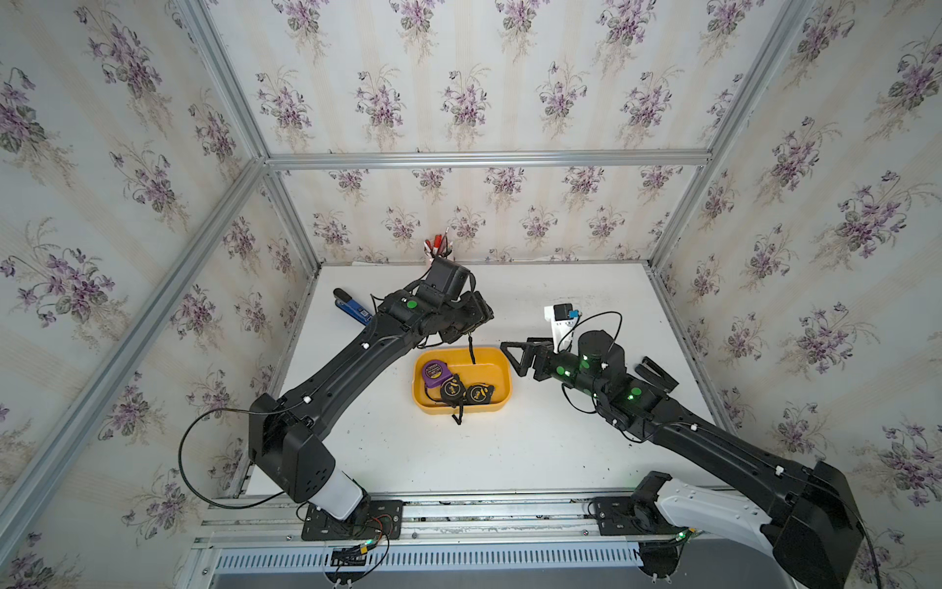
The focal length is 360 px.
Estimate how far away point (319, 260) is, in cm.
124.5
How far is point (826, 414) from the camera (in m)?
0.69
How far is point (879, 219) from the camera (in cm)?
60.6
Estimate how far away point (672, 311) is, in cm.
116.9
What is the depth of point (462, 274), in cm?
60.5
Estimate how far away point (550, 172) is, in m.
1.03
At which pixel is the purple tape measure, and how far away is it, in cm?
(433, 371), 93.4 cm
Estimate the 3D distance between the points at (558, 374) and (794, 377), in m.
0.54
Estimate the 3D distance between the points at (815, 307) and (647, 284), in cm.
49.2
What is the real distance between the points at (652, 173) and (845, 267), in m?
0.51
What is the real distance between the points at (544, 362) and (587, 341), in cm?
10.0
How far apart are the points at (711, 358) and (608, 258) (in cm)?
44.7
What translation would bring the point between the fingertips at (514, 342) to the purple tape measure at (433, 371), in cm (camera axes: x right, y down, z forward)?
-19.0, 9.9, 18.4
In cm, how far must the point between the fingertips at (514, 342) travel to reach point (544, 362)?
10.8
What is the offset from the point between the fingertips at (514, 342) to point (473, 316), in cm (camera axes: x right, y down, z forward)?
-8.7, -5.9, -6.1
